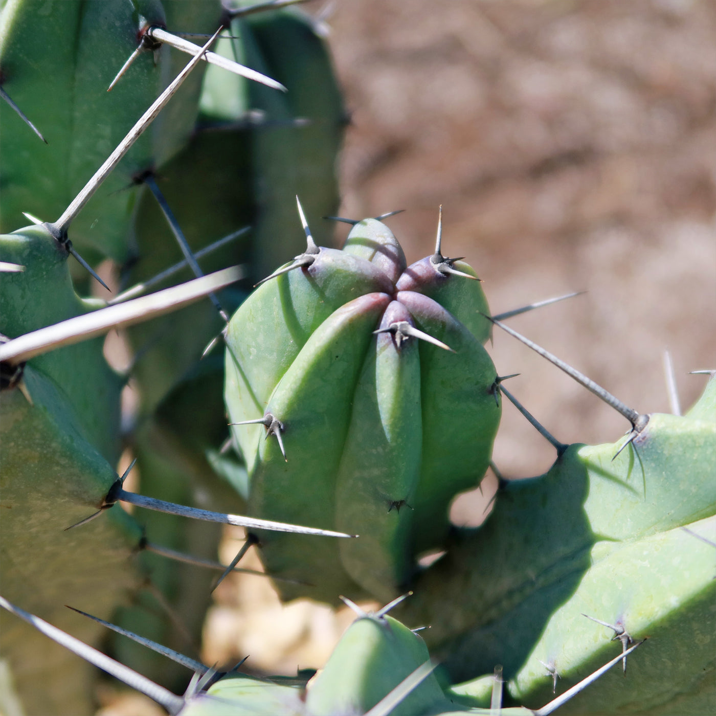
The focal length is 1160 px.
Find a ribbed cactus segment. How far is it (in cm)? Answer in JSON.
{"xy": [357, 414], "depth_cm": 26.3}
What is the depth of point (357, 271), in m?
0.26
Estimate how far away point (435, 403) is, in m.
0.27
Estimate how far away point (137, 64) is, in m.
0.29
